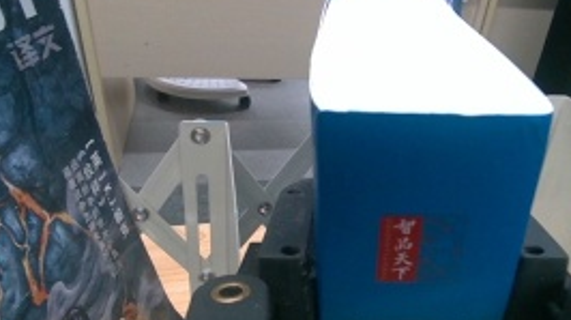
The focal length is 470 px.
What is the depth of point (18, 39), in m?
0.166
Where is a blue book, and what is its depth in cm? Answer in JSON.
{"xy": [423, 127], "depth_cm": 6.0}
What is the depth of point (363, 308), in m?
0.075
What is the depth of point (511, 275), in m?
0.073
